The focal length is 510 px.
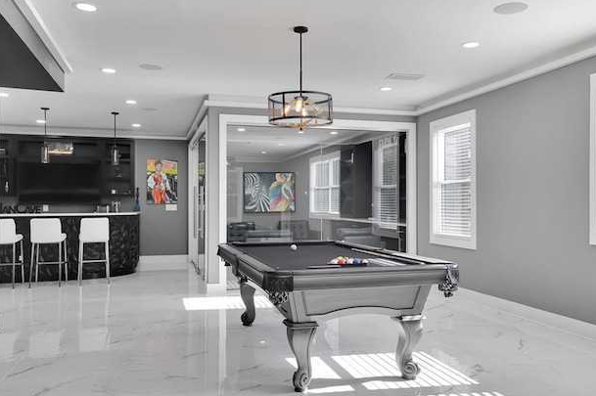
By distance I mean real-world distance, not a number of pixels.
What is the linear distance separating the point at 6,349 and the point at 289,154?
13.8 feet

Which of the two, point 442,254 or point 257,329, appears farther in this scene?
point 442,254

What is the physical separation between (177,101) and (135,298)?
264 cm

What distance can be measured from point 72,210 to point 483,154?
290 inches

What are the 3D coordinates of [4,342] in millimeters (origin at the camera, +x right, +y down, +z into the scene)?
(-2464, 1216, 4294)

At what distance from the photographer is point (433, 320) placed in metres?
5.10

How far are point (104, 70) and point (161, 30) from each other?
58.6 inches

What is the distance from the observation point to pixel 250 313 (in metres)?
4.84

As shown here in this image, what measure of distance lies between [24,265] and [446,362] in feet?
20.6

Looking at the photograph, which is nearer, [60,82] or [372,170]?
[60,82]

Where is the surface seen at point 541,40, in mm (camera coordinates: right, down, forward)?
(2086, -1349, 4343)

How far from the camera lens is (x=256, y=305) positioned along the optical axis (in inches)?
230

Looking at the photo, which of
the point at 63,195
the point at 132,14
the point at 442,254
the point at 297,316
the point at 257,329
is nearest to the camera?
the point at 297,316

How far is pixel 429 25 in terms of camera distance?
4012 millimetres

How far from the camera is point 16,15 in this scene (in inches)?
133

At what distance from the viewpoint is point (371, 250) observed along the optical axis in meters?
4.24

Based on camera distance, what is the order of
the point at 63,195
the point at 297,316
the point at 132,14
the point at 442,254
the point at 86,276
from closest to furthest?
the point at 297,316 < the point at 132,14 < the point at 442,254 < the point at 86,276 < the point at 63,195

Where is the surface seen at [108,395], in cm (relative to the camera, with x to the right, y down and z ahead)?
(-115, 119, 309)

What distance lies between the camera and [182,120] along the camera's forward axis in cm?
839

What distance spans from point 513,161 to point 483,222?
0.83 m

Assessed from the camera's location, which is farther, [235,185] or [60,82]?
[235,185]

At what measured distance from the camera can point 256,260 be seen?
3.48m

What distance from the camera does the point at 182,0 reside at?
3.54 metres
